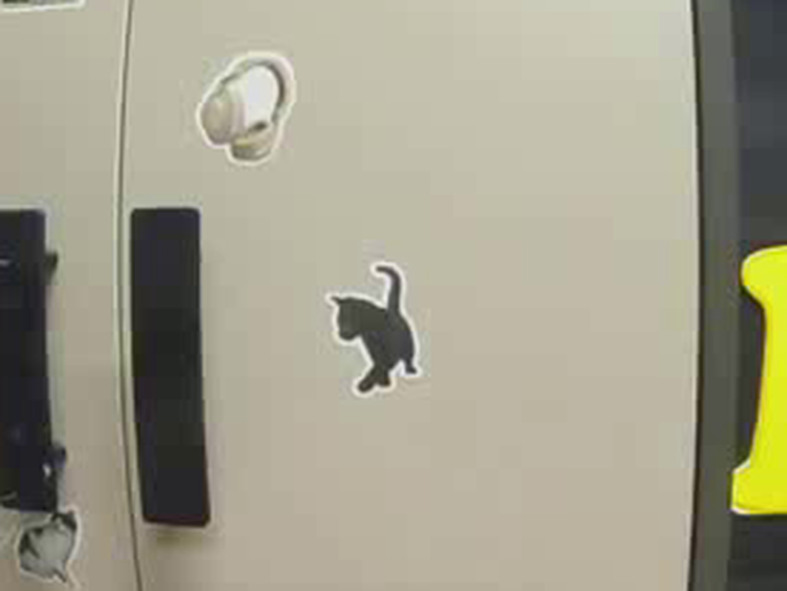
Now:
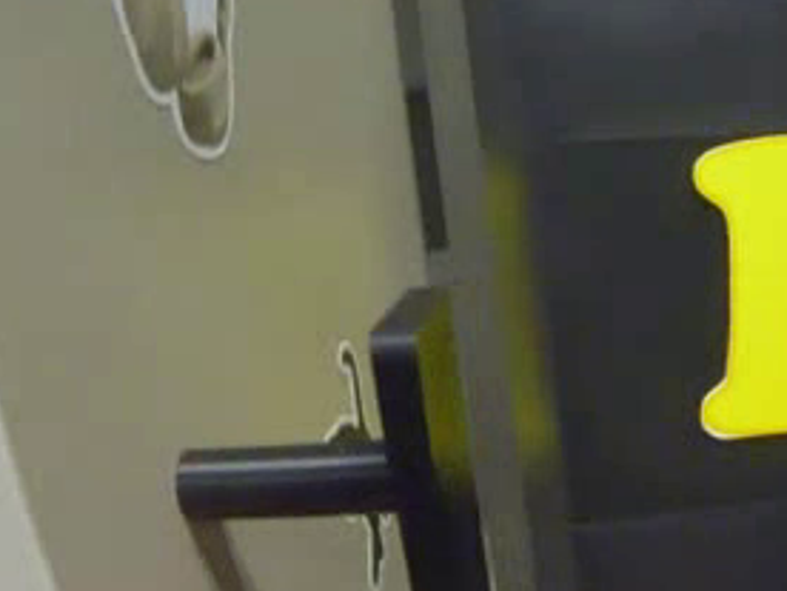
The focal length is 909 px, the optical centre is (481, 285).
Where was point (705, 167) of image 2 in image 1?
[753, 266]
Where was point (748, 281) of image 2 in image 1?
[778, 372]
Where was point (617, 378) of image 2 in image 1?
hidden
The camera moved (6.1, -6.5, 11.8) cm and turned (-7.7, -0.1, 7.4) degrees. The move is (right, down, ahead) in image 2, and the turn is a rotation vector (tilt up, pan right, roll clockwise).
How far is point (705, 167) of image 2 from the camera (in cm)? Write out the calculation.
In image 1: (753, 266)
Lens distortion: too large to triangulate
Depth by eye ≈ 59.7 cm
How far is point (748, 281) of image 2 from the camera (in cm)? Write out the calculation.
In image 1: (778, 372)
Lens distortion: too large to triangulate
Depth by eye ≈ 61.4 cm
